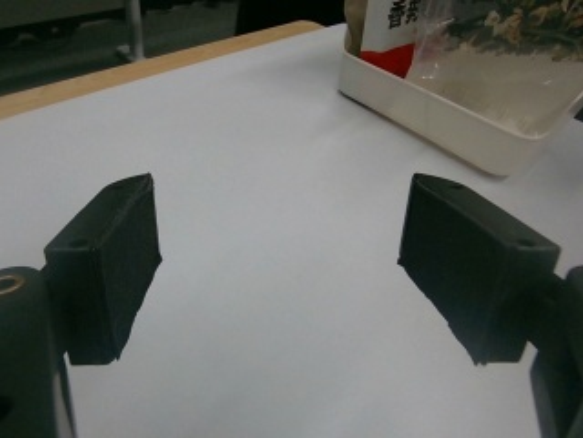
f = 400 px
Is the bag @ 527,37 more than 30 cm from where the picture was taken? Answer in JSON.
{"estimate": true}
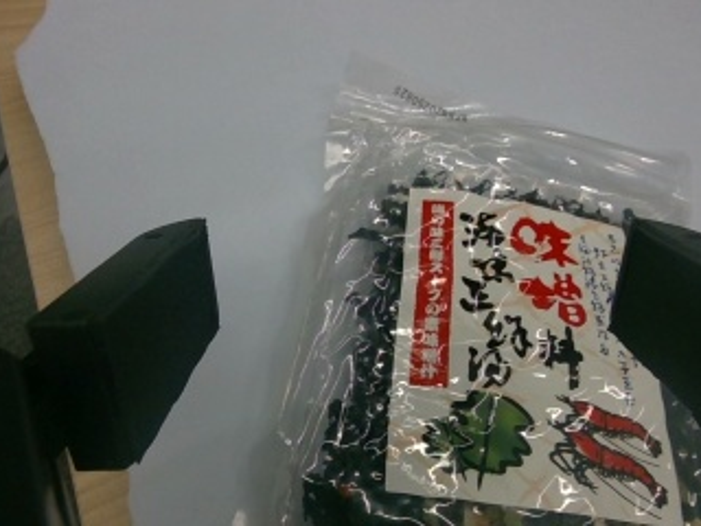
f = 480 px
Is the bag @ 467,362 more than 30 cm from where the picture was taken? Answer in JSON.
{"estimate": false}
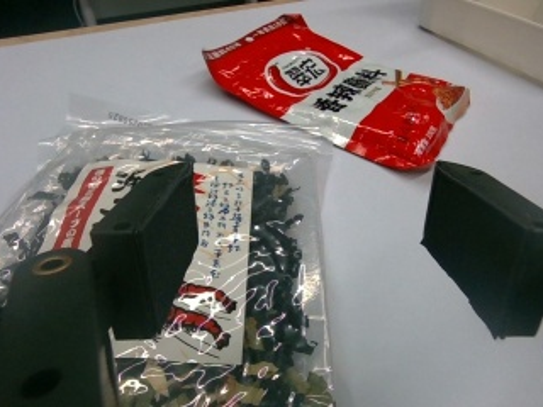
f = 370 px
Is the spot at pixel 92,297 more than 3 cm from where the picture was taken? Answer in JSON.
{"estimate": true}
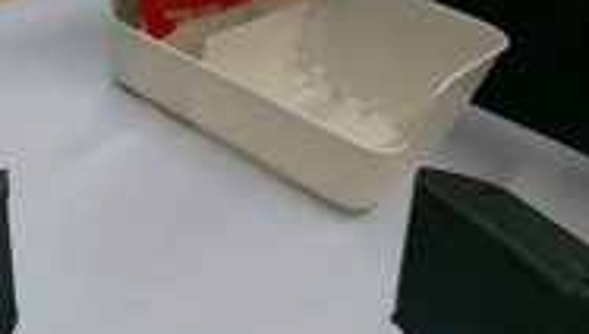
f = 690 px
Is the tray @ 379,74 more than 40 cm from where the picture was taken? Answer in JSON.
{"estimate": true}
